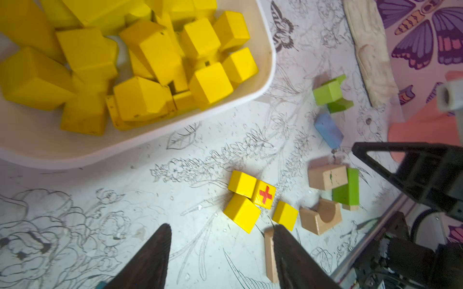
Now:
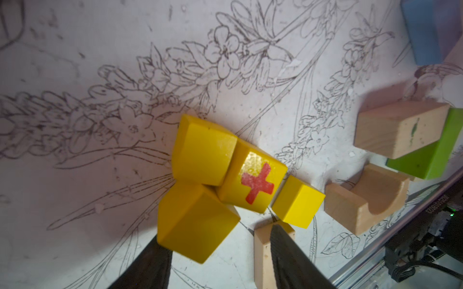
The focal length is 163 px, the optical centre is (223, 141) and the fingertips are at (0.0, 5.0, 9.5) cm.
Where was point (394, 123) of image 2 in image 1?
[320, 173]
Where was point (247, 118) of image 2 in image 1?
[257, 170]
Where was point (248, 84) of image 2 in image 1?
[257, 156]
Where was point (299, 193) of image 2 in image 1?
[284, 207]
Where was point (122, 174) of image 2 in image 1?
[210, 191]
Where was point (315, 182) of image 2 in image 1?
[293, 206]
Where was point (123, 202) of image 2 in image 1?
[208, 205]
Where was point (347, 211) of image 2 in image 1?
[310, 220]
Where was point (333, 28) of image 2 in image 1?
[288, 135]
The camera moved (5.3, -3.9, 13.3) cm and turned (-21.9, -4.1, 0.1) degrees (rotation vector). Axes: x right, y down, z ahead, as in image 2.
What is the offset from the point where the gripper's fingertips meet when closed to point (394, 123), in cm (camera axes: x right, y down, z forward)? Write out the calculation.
In image 1: (320, 173)
Lens distortion: small
With the camera's turn undone = (320, 173) rotated by (21.9, 4.1, -0.1) degrees = (336, 110)
Shift in x = 336 - 394 = -58 px
Pixels from centre = 336 - 223 = 113 px
Depth = (focal length × move right - pixels from centre × move ahead) / shift = (163 × 5.3 - 113 × 13.3) / (-58) = (863.9 - 1502.9) / (-58) = -639 / (-58) = 11.0 cm
Right of the camera = (x - centre x) × depth / focal length = (394 - 223) × 11.0 / 163 = 11.5 cm
Down from the camera = (y - centre y) × depth / focal length = (123 - 141) × 11.0 / 163 = -1.2 cm
From the fingertips = (right, down, depth) - fingertips = (11.5, -1.2, 11.0) - (0.0, 5.0, 9.5) = (11.5, -6.2, 1.5) cm
Would closing now pinch that exact spot? no
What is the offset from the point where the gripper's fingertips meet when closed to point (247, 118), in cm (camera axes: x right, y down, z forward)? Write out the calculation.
In image 1: (257, 170)
Lens distortion: small
With the camera's turn undone = (257, 170) rotated by (21.9, 4.1, -0.1) degrees = (270, 107)
Shift in x = 270 - 247 = 23 px
Pixels from centre = 270 - 223 = 47 px
Depth = (focal length × move right - pixels from centre × move ahead) / shift = (163 × 5.3 - 47 × 13.3) / 23 = (863.9 - 625.1) / 23 = 238.8 / 23 = 10.4 cm
Right of the camera = (x - centre x) × depth / focal length = (247 - 223) × 10.4 / 163 = 1.5 cm
Down from the camera = (y - centre y) × depth / focal length = (118 - 141) × 10.4 / 163 = -1.5 cm
From the fingertips = (right, down, depth) - fingertips = (1.5, -1.5, 10.4) - (0.0, 5.0, 9.5) = (1.5, -6.5, 0.9) cm
Would closing now pinch that exact spot? no
